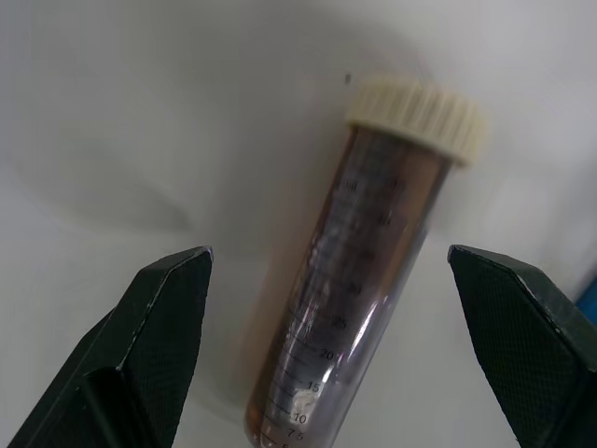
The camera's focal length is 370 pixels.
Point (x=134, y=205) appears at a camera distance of 0.107 m.
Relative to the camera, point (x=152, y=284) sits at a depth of 0.071 m.
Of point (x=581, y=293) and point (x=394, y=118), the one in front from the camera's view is point (x=394, y=118).
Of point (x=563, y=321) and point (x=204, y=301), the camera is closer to point (x=563, y=321).
